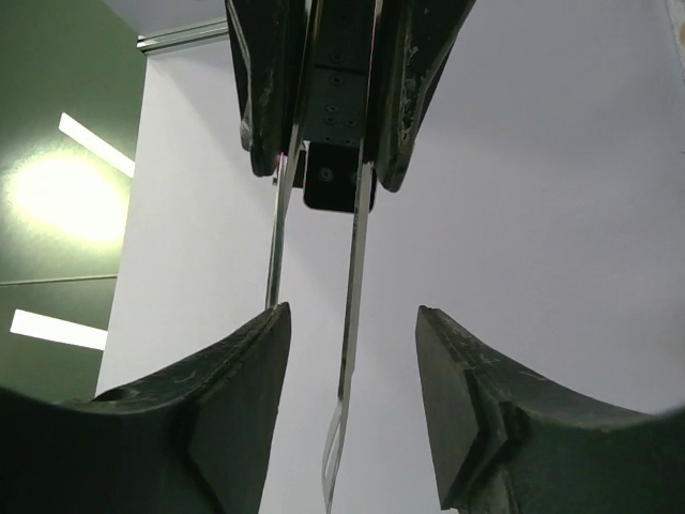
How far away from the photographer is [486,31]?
74.8cm

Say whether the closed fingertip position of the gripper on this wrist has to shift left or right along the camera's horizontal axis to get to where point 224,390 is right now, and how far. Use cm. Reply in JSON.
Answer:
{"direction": "left", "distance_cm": 2.3}

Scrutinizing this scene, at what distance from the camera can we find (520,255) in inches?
24.57

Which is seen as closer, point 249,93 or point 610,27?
point 249,93

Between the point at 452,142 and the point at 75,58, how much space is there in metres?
0.986

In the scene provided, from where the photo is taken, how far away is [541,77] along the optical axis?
27.45 inches

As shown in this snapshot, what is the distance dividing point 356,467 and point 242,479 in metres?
0.550

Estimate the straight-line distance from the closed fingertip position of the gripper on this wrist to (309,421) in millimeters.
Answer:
532

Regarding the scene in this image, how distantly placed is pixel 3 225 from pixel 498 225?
1.041 m

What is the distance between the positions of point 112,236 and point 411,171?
628 mm

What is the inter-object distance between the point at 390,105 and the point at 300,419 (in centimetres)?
58.5

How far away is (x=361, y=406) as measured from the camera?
61.7cm

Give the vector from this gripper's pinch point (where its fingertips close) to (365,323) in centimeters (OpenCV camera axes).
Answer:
(3.1, 7.4, 50.0)

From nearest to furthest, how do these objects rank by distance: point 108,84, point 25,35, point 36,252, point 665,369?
point 665,369 → point 36,252 → point 108,84 → point 25,35

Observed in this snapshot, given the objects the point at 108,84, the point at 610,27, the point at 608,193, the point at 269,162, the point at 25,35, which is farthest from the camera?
the point at 25,35

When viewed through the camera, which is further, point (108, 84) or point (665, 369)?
point (108, 84)

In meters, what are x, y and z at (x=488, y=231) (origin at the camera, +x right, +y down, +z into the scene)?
(0.207, -0.036, 0.647)

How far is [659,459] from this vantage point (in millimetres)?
34

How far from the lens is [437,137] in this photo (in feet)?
2.338

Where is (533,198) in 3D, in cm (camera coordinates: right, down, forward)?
(27.1, -8.3, 64.3)

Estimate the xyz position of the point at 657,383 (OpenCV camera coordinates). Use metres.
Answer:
(0.379, 0.152, 0.535)

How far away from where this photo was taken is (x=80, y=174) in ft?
3.341

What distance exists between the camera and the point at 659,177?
0.605m

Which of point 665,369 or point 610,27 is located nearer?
point 665,369

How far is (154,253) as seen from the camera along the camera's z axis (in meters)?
0.782

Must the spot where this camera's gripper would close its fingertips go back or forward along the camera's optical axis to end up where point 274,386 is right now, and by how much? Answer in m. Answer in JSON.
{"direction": "back", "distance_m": 0.018}

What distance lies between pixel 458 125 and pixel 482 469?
2.296 feet
